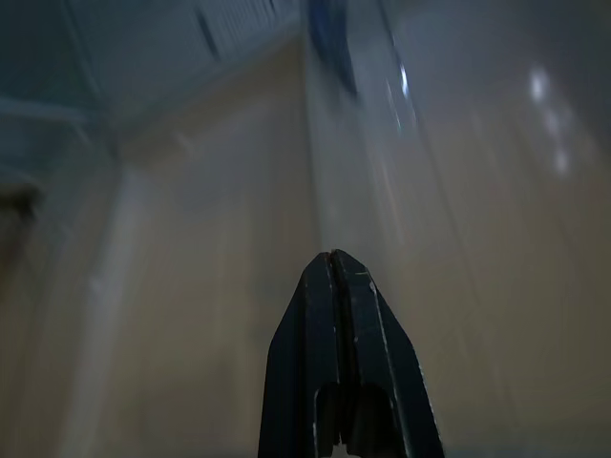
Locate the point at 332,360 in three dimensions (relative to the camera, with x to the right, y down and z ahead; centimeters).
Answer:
(0.5, 2.4, 6.9)

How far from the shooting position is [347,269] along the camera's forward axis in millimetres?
85

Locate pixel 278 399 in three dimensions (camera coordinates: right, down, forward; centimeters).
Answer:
(-0.5, 2.8, 6.3)

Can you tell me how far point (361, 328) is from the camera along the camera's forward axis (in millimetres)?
75

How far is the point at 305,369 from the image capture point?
6.5 cm

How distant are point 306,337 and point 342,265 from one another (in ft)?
0.071

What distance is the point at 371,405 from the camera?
0.212 ft

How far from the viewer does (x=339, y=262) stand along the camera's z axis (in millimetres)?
88

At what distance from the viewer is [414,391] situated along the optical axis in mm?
63

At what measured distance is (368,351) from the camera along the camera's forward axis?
0.221 ft

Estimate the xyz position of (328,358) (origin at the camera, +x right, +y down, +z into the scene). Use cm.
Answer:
(0.4, 2.3, 6.9)

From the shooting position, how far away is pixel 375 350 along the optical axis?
67 millimetres

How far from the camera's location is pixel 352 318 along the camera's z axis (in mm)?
74
